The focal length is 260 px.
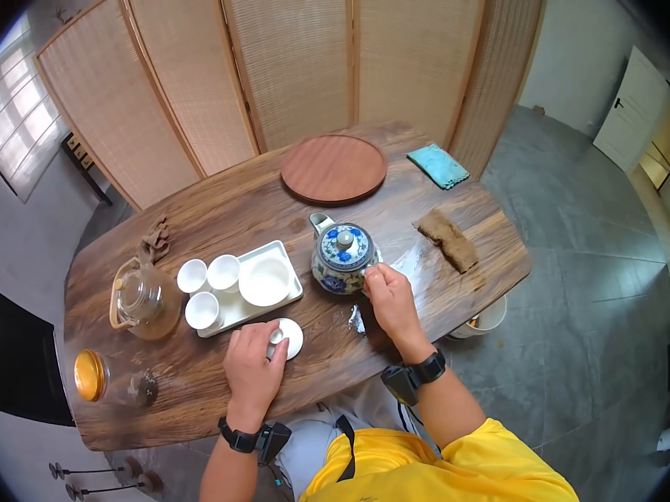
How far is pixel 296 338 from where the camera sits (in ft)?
1.296

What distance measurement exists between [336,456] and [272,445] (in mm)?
168

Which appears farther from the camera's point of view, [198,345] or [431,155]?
[431,155]

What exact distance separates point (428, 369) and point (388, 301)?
11.4 cm

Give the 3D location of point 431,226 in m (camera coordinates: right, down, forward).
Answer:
(0.196, -0.051, 0.496)

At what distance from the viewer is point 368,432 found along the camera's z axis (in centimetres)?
43.4

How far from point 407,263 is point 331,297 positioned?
15.3 cm

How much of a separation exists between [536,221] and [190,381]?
2.035 metres

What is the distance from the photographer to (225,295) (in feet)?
1.436

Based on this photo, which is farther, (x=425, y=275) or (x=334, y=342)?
(x=425, y=275)

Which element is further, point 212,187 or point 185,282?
point 212,187

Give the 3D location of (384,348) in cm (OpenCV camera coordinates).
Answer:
(8.0, 15.7, 39.1)

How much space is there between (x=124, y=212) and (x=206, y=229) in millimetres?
1838

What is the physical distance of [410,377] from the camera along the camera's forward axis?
0.320 meters

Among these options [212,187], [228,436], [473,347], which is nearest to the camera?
[228,436]

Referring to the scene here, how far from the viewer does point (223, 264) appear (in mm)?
413

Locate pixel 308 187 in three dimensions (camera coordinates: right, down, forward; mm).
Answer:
(-58, -137, 545)

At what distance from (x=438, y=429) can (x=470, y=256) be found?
322mm

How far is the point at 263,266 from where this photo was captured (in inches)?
16.24

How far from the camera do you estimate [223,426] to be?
0.281m

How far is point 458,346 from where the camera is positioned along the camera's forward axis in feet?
3.574

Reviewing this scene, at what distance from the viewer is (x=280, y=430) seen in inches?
11.84

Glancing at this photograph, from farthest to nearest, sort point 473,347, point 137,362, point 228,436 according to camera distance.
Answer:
point 473,347 > point 137,362 > point 228,436
